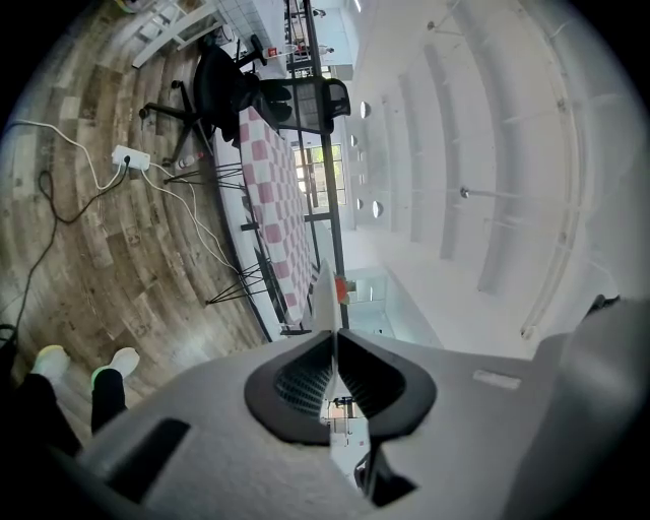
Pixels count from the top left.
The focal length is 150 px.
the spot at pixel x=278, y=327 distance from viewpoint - 2149 millimeters
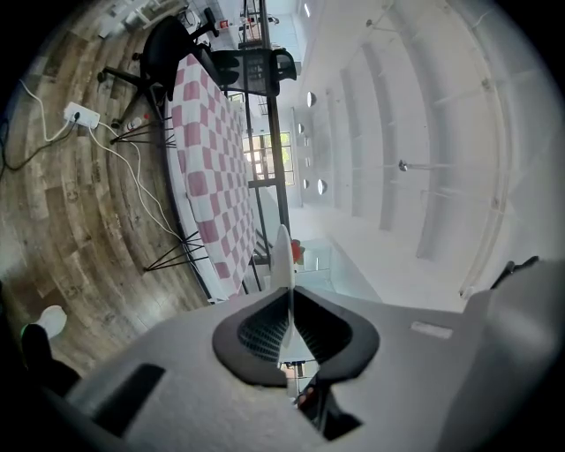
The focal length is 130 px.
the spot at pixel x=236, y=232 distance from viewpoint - 740 millimeters
